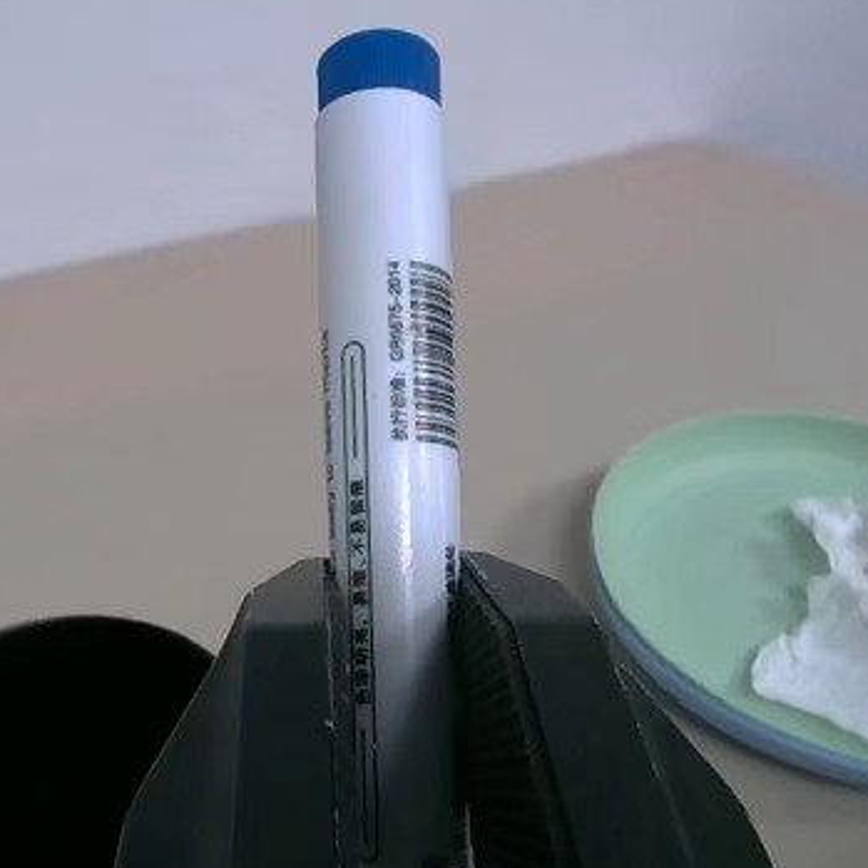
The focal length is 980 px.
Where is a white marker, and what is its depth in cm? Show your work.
Location: (376, 135)
Edge pixels: (334, 568), (453, 563)
Size in pixels = √((453 − 334)² + (568 − 563)²) = 119 px
Actual size ≈ 1.2 cm
Depth = focal length × actual size / size in pixels = 980 × 1.2 / 119 = 9.9 cm
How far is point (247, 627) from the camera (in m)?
0.08
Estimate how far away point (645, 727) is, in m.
0.07
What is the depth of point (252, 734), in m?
0.07
